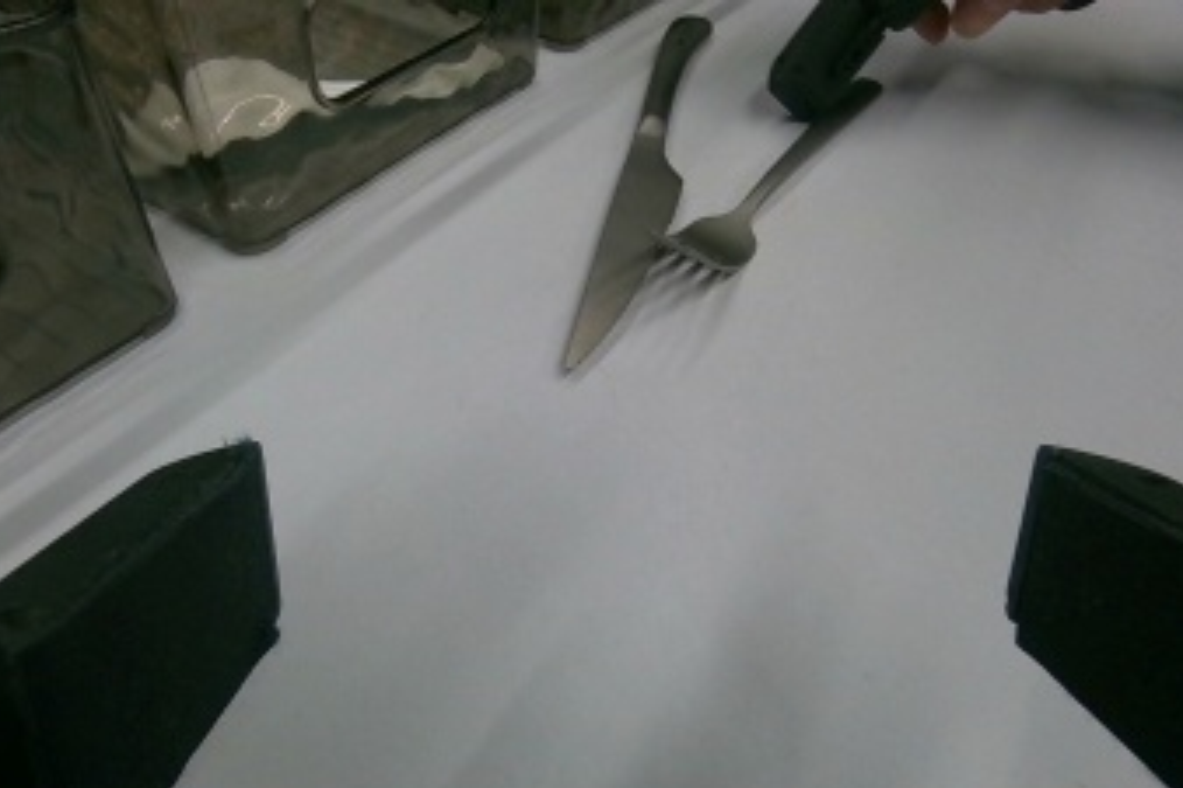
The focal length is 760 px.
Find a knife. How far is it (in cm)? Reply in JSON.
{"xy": [649, 187], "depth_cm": 25.4}
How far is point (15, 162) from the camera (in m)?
0.15
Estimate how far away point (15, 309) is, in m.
0.16
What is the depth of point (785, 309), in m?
0.22
